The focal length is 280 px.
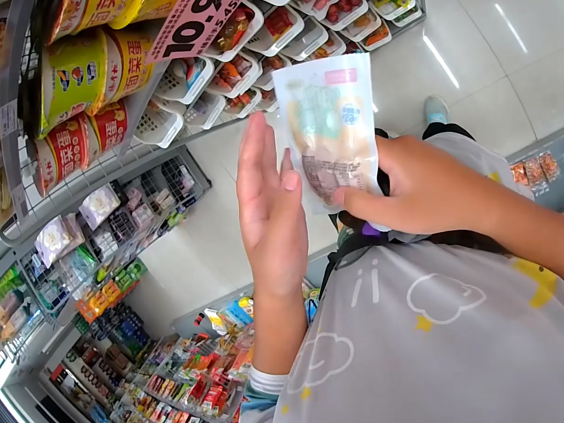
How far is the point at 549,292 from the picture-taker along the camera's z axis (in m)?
0.151

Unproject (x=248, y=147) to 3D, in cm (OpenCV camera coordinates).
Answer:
(-2.9, -5.3, 23.4)

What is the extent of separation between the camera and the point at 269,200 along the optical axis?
0.240m

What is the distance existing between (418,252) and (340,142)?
129 millimetres

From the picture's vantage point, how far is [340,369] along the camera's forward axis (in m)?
0.216

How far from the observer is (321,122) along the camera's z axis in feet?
0.788

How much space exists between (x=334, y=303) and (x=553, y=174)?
3.920ft

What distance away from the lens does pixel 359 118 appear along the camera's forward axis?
201mm

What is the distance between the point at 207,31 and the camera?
368 millimetres

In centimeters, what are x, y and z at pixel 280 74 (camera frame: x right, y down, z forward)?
(-0.8, -13.3, 25.4)

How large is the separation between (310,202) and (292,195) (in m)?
0.102

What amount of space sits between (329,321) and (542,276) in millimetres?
224

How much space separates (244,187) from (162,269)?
2.844 metres

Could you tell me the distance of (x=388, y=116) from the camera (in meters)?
1.164

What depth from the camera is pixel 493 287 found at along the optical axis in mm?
175

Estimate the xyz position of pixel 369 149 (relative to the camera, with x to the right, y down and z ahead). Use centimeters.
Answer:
(6.8, -5.0, 21.2)

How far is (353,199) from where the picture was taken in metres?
0.222
